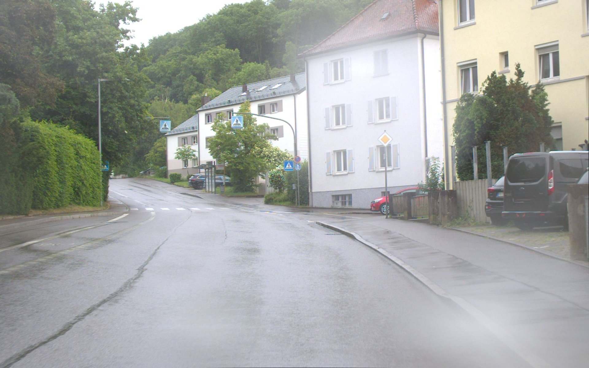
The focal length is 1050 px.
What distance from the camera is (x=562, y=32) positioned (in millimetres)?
36137

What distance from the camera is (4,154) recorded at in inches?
1552

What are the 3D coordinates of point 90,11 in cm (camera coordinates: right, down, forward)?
(-1351, -1119, 7027)

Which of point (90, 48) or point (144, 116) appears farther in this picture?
point (144, 116)

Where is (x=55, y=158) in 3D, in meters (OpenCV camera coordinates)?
(-10.28, -0.94, 45.57)

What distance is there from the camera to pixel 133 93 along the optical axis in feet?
218

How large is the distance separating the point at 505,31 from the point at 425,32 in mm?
20251

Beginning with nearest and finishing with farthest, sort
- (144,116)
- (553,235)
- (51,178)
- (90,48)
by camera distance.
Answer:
(553,235)
(51,178)
(90,48)
(144,116)

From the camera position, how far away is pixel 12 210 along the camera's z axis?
4162cm

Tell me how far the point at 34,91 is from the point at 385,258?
74.3 feet

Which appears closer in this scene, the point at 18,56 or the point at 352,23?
the point at 18,56

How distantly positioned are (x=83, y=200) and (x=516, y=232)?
3626 cm

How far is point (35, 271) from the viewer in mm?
16993

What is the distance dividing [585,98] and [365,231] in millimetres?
11155

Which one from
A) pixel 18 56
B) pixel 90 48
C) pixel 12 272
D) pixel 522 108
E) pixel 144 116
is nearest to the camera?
pixel 12 272

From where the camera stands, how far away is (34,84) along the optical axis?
39584 millimetres

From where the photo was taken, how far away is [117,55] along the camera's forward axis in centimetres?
6580

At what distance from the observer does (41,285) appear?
14820 millimetres

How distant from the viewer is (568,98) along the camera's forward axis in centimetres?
3585

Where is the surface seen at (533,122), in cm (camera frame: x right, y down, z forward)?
(753, -179, 3278)

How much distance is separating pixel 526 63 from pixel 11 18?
18.9 metres

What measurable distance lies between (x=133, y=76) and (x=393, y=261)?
48143 mm

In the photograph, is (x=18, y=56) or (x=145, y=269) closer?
(x=145, y=269)
